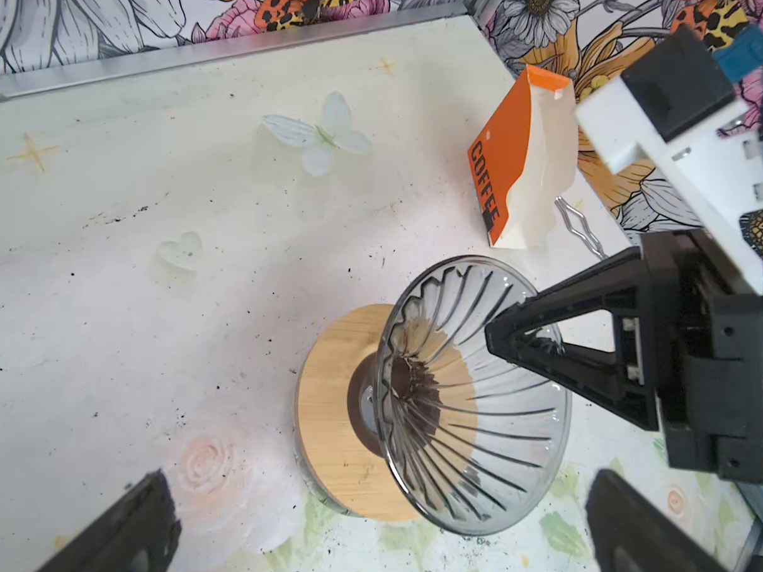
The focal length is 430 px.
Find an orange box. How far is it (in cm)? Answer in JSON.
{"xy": [525, 146], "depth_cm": 42.0}
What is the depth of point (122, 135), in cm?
37.8
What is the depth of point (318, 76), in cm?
48.9
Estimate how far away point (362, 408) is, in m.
0.255
